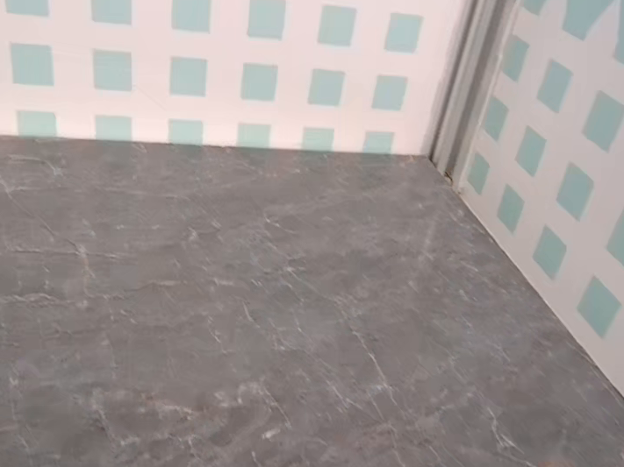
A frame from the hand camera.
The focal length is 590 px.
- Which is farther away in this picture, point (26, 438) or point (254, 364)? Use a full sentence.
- In terms of distance to the camera, between point (26, 438) and point (254, 364) the larger belongs to point (254, 364).
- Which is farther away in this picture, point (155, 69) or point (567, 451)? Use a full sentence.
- In terms of distance to the camera, between point (155, 69) and point (567, 451) the larger belongs to point (155, 69).
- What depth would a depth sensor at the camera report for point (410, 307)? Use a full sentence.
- Relative to the camera, point (410, 307) sits at a depth of 0.351 metres.
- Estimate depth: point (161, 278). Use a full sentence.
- The depth of point (161, 278) is 0.332 metres.
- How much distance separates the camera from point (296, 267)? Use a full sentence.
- Point (296, 267) is at a depth of 0.363 metres.
